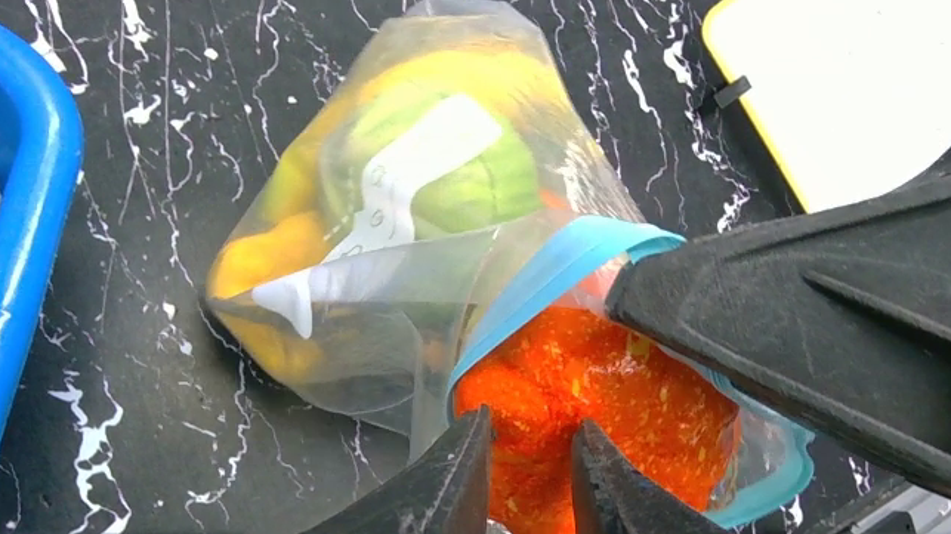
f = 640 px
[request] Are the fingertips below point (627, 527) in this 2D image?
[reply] no
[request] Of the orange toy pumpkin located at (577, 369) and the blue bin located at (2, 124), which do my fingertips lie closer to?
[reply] orange toy pumpkin
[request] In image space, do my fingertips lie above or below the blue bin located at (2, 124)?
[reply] below
